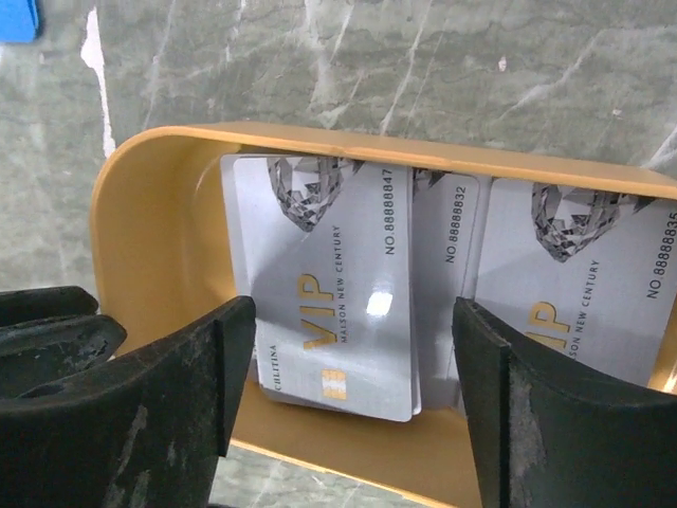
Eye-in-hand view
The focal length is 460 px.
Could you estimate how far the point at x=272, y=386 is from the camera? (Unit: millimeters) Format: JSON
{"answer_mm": 163}
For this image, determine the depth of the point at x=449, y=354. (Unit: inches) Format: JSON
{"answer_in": 6.0}
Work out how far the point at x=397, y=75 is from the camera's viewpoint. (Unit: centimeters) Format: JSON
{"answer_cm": 14.1}
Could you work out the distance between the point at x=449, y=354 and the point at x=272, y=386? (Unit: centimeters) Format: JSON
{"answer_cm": 6.3}
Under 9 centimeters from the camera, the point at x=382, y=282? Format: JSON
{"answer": false}
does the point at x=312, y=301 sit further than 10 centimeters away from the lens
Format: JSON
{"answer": true}
